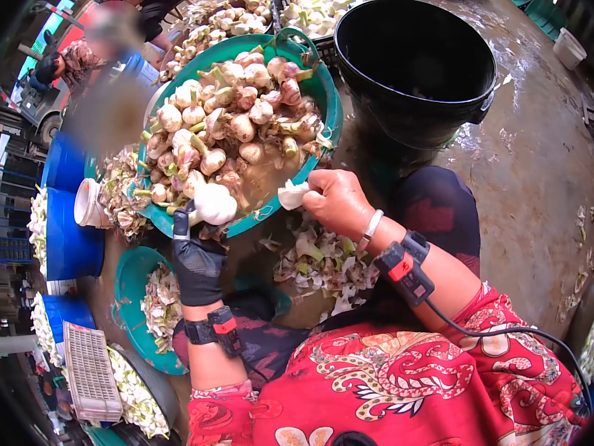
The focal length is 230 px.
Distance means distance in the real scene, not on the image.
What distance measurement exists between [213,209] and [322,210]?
13.8 cm

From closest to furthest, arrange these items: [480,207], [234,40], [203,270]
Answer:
[203,270] < [234,40] < [480,207]

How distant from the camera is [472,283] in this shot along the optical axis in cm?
20.8

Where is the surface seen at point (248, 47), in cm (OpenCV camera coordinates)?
(-13.0, -44.2, 44.3)

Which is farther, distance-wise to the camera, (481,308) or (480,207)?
(480,207)

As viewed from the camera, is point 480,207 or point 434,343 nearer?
point 434,343

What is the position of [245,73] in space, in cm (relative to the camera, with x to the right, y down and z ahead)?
(-11.5, -31.7, 40.2)

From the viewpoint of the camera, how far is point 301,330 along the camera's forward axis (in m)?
0.46

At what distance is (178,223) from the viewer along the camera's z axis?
28.5cm

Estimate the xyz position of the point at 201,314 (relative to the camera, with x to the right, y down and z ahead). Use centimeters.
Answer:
(-13.6, 13.1, 28.7)

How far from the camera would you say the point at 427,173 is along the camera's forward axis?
281 mm

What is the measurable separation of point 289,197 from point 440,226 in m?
0.22

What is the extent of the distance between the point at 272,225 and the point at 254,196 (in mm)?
336

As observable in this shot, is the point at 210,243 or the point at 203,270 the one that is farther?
the point at 210,243

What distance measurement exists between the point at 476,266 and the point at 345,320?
0.753 ft

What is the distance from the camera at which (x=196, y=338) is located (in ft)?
0.89

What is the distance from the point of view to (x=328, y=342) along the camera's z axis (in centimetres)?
27.6

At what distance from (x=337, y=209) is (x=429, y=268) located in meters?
0.13

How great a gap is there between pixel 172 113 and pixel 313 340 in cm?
53.3

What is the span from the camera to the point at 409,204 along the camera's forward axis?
11.37 inches

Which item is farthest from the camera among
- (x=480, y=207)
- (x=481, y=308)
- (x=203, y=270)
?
(x=480, y=207)

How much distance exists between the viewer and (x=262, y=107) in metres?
0.40

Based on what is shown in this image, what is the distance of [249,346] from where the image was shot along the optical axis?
39.0cm
